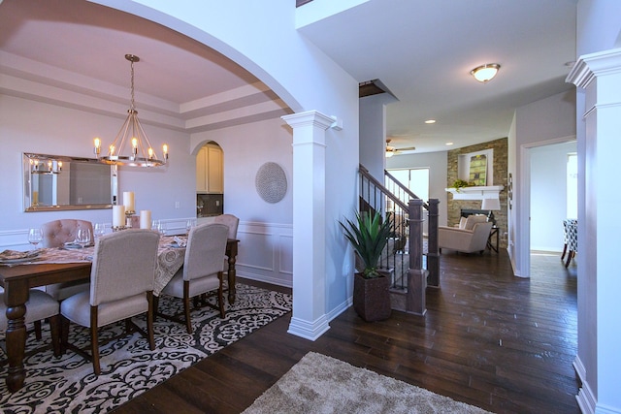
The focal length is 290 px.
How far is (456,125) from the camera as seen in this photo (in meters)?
5.97

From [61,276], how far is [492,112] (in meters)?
6.22

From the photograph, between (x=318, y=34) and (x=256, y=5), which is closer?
(x=256, y=5)

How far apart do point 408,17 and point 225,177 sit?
353 cm

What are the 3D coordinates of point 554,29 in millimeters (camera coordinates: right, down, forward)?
(2099, -1527, 2486)

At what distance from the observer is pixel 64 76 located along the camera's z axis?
3.20m

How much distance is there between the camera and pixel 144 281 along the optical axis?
231cm

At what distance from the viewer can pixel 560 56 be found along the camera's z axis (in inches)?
118

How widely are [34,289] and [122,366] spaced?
1.22 meters

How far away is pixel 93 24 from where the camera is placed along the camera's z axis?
2.34 metres

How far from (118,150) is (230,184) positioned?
164cm

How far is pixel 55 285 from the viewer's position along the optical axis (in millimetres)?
2592

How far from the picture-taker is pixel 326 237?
293 centimetres

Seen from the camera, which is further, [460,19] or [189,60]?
[189,60]

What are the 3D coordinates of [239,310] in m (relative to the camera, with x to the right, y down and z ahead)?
(-0.80, 1.16, 3.23)

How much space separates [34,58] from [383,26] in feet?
11.4

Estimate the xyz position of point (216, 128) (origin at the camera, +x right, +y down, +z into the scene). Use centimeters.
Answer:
(-157, -132, 484)

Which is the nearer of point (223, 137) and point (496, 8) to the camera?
point (496, 8)

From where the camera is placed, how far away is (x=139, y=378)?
6.66ft

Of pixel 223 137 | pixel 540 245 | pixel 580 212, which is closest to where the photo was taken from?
pixel 580 212

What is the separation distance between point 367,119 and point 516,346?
11.2 ft

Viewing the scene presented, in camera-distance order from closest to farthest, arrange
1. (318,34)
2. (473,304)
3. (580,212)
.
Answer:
(580,212) < (318,34) < (473,304)

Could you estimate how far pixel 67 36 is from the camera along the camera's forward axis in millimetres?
2510
